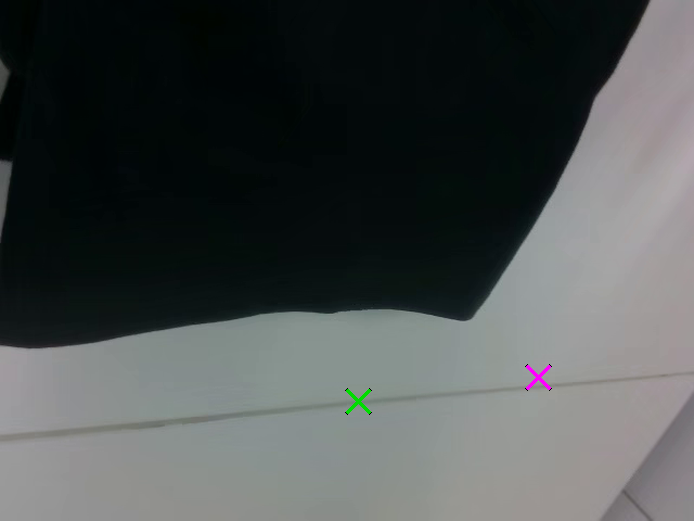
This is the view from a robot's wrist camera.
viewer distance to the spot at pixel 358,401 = 41.4 cm
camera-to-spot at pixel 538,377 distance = 51.2 cm
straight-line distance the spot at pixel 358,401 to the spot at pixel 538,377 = 17.3 cm
